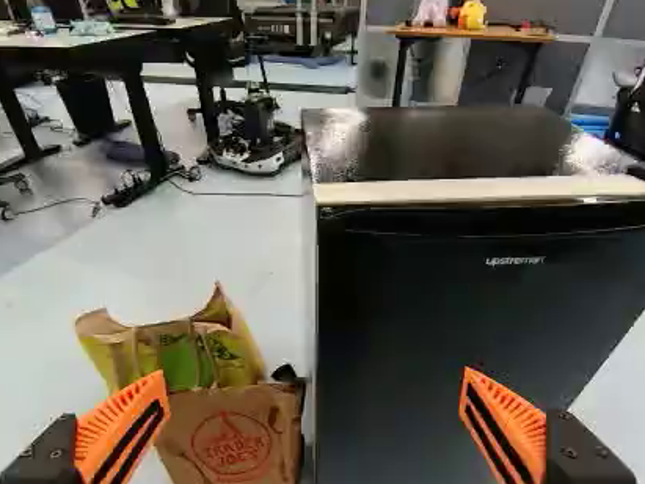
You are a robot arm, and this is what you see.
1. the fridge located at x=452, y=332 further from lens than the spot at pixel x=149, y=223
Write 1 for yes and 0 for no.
0
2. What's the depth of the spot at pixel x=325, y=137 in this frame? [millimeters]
The spot at pixel x=325, y=137 lies at roughly 610 mm from the camera.
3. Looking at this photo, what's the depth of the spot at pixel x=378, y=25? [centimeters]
From where the picture was taken, the spot at pixel x=378, y=25 is about 311.7 cm away.
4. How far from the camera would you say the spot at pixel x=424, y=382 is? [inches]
The estimated depth of the spot at pixel x=424, y=382 from the camera is 22.1 in.
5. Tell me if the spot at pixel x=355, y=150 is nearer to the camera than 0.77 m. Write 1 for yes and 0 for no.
1
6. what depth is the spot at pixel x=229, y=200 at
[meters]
From where the picture was taken, the spot at pixel x=229, y=200 is about 2.193 m away.
